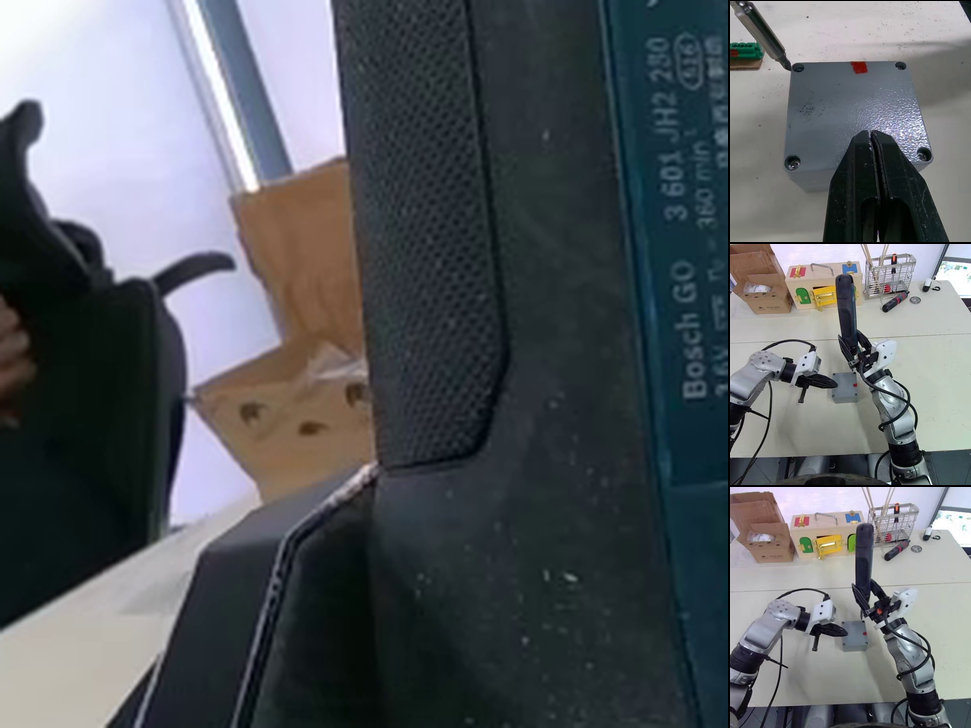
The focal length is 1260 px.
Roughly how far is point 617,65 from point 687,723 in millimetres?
39

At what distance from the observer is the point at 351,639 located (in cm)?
8.3

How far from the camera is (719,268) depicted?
74mm

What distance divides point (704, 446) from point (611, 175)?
17 millimetres

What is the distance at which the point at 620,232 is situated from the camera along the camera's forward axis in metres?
0.074

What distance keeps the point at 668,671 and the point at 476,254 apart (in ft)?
0.091

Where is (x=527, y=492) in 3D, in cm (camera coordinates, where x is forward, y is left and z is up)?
(7.6, -1.0, -0.8)

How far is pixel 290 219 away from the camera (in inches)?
33.26

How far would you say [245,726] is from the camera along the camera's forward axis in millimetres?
68

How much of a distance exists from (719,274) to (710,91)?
1.1 cm

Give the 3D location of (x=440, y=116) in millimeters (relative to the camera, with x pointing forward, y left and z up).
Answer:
(79, -5, 15)

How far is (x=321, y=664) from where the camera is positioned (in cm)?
7.8

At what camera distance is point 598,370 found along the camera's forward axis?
0.074 m

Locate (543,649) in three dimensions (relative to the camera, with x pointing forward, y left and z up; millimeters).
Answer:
(75, -11, -17)

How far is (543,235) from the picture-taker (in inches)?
2.97

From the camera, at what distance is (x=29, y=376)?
1.041 meters
